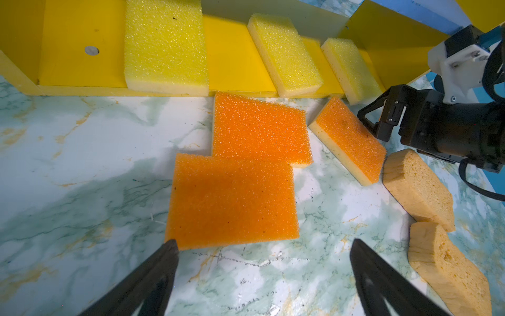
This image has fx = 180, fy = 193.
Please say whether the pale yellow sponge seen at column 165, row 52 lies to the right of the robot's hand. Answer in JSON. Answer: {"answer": false}
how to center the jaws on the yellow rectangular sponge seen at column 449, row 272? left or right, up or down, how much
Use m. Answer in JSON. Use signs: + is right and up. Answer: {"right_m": 0.239, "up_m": -0.145}
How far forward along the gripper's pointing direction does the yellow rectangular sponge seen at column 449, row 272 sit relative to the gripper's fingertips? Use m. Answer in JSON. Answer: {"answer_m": 0.070}
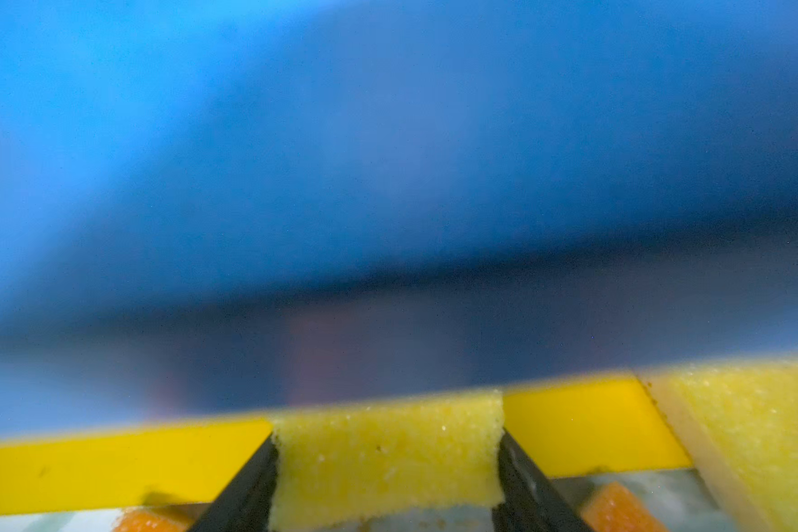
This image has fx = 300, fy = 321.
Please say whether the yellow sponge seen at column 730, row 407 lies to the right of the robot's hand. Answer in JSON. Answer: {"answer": true}
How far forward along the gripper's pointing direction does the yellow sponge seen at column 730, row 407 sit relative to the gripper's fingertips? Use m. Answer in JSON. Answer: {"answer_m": 0.009}
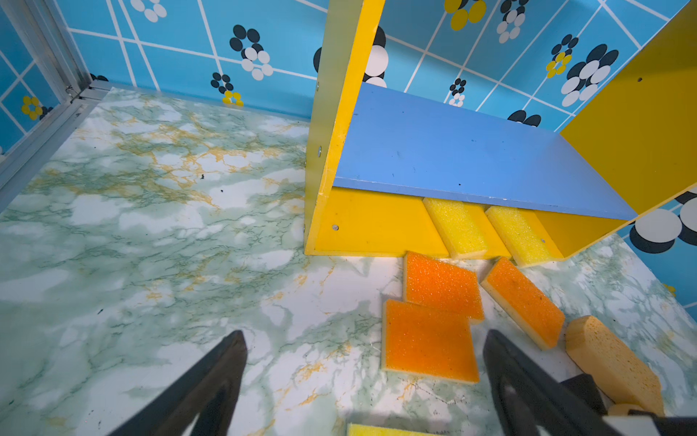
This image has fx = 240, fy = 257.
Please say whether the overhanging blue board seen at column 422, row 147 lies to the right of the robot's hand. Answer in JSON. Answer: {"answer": true}
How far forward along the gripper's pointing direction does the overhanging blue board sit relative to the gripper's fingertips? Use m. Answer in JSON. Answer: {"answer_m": 0.251}
